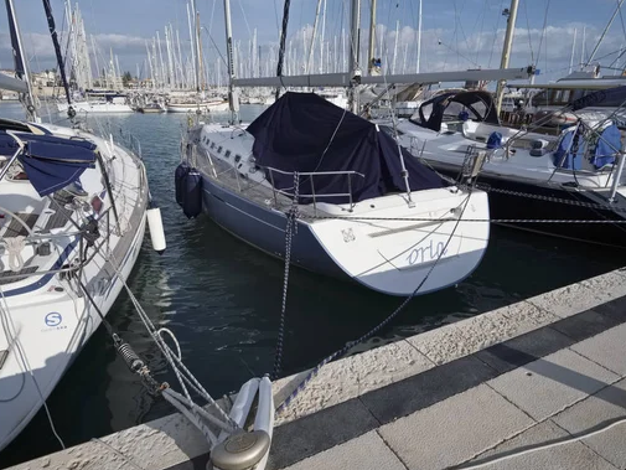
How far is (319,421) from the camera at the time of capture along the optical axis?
8.39ft

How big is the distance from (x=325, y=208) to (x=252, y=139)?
14.0ft

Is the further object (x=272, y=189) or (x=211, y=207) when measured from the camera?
(x=211, y=207)

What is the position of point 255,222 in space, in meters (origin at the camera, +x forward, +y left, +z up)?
(7.00, 0.95, 0.21)

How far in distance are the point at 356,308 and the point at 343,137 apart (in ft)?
8.50

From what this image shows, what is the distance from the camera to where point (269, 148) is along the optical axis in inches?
297

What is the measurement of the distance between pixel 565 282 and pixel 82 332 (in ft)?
24.5

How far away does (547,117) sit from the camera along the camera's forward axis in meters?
9.31

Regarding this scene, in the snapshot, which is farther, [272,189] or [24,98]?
[24,98]

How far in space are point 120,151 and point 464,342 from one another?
33.9 ft

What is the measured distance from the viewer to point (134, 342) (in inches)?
213

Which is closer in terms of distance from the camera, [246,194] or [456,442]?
[456,442]

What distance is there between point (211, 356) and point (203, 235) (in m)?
4.45

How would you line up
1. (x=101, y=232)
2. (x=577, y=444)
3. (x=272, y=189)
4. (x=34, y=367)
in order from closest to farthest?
(x=577, y=444) → (x=34, y=367) → (x=101, y=232) → (x=272, y=189)

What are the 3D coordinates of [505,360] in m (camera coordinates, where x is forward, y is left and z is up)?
(3.15, -1.42, -0.92)

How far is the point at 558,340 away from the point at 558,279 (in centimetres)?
480

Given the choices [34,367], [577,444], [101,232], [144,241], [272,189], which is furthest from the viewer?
[144,241]

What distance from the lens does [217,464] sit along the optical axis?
76.5 inches

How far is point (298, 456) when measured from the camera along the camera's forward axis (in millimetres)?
2308

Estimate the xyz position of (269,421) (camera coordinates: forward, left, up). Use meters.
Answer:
(2.29, 0.24, -1.01)

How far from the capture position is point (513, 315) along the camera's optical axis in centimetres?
379

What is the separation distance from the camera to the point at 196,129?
44.9 feet

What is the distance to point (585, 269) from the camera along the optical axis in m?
7.95
